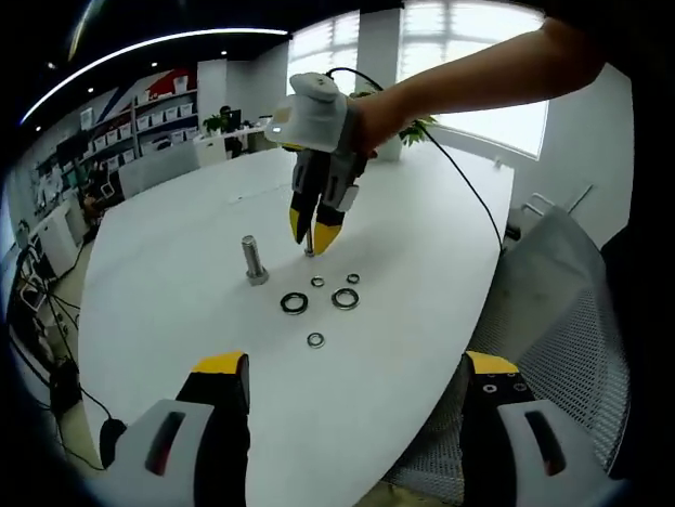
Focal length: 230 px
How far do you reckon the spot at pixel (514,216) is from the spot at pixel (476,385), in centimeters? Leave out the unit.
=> 164.7
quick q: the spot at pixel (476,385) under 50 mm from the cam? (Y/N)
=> N
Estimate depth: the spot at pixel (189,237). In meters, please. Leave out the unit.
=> 0.397
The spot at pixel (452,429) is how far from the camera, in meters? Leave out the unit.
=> 0.138
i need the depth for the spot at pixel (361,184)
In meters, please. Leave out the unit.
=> 0.649
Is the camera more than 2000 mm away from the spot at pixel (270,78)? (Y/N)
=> Y
